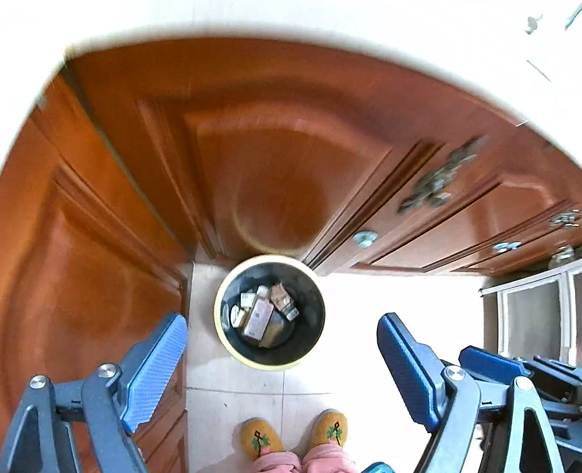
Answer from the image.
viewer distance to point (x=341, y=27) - 11.1 centimetres
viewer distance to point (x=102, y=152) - 20.4 centimetres
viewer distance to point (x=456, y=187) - 28.9 centimetres
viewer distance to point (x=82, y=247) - 19.3 centimetres
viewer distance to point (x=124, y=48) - 11.2 centimetres
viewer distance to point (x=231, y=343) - 52.8 centimetres
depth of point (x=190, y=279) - 70.1 centimetres
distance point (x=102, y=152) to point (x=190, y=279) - 54.4 centimetres
